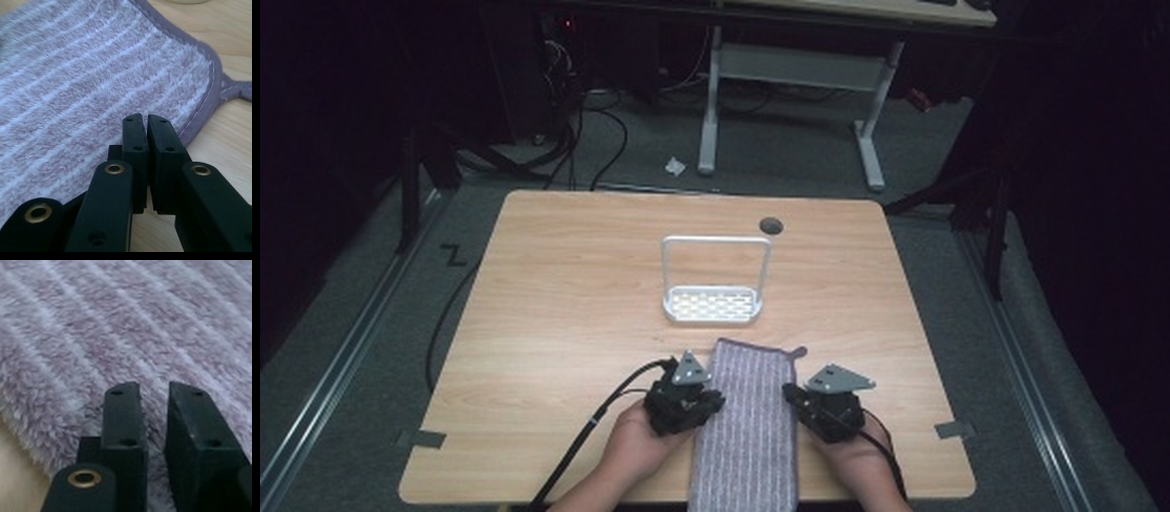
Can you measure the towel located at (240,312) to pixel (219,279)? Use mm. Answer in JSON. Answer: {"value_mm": 17}
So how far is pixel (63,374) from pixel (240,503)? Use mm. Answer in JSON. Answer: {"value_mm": 60}
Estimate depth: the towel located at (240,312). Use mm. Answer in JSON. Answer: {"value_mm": 143}
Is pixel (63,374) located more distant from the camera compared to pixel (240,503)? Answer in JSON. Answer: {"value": true}
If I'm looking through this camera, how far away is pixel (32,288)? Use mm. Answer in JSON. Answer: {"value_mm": 130}
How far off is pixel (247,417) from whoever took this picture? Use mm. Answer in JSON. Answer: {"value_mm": 114}
